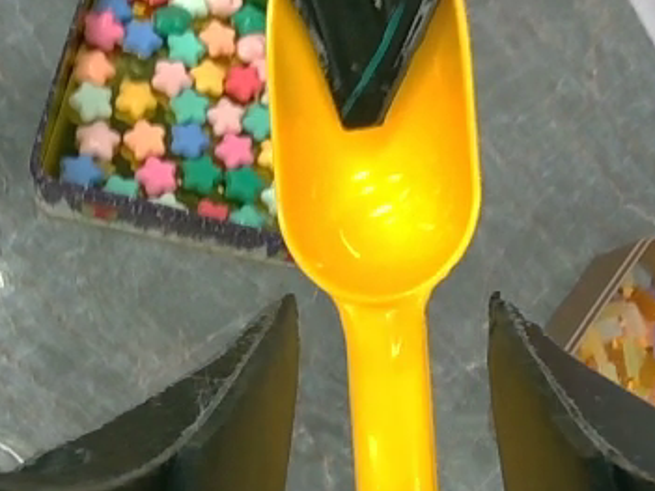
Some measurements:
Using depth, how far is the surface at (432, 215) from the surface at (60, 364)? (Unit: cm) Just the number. 26.9
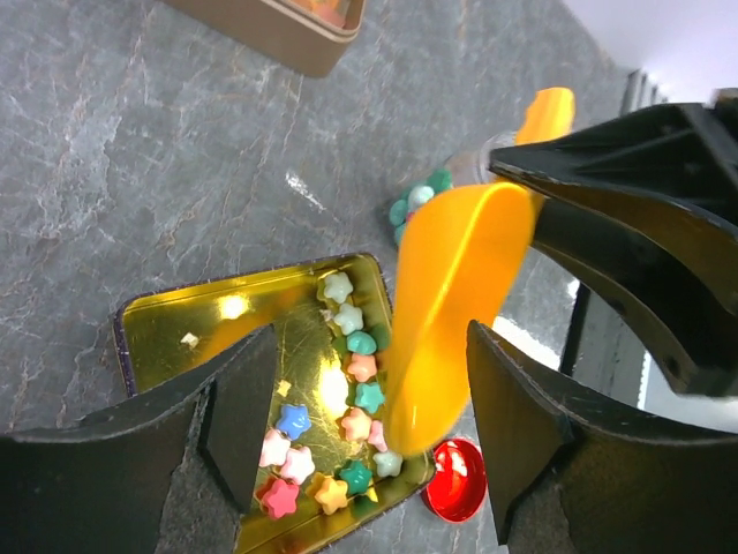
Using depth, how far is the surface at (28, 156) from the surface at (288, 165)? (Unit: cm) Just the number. 17.2
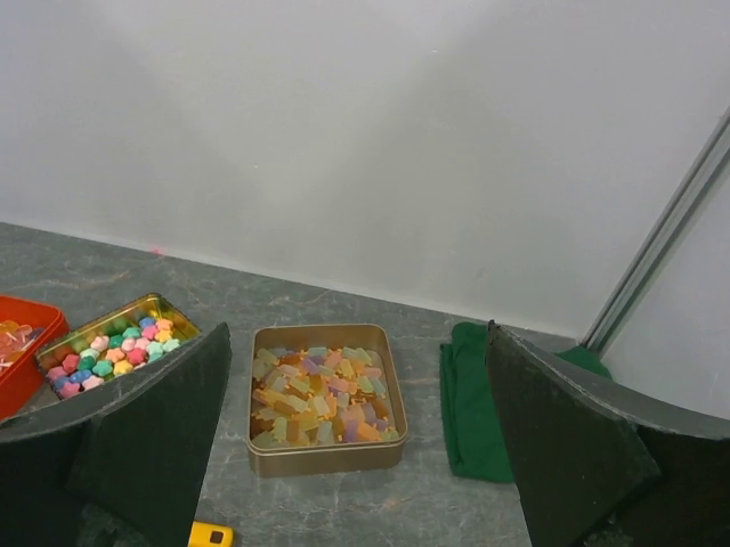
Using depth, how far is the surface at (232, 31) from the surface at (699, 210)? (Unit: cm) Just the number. 63.1
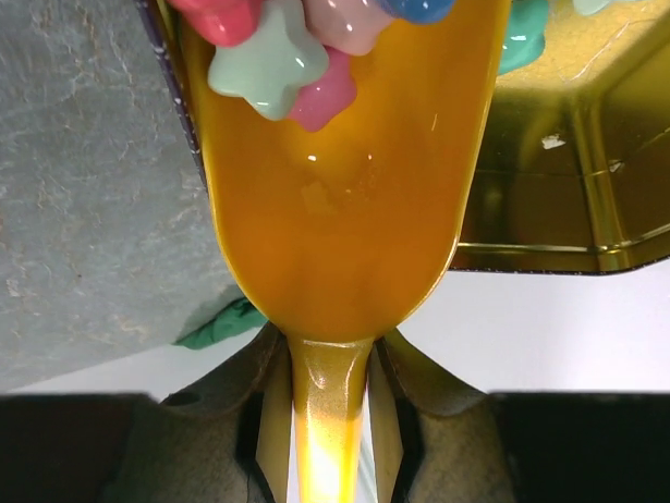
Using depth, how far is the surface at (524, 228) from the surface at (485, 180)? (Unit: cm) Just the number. 2.8
